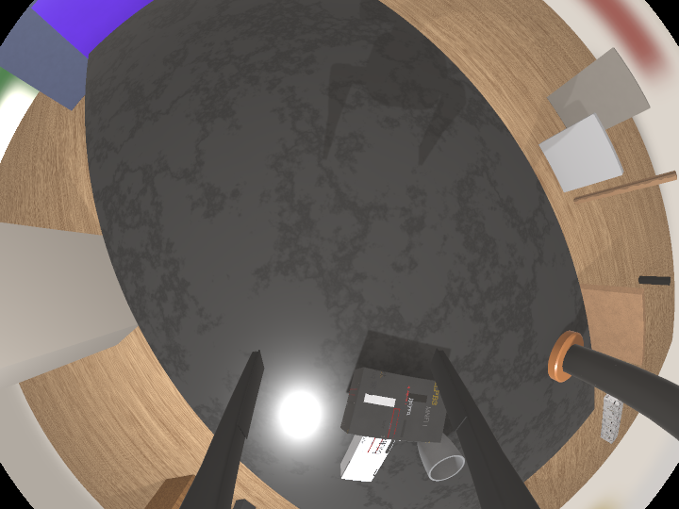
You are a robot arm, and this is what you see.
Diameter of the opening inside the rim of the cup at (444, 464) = 1.8 inches
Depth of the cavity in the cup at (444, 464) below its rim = 2.4 inches
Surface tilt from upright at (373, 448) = 90 deg
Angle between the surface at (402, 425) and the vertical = 60 deg
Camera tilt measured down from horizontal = 87 deg
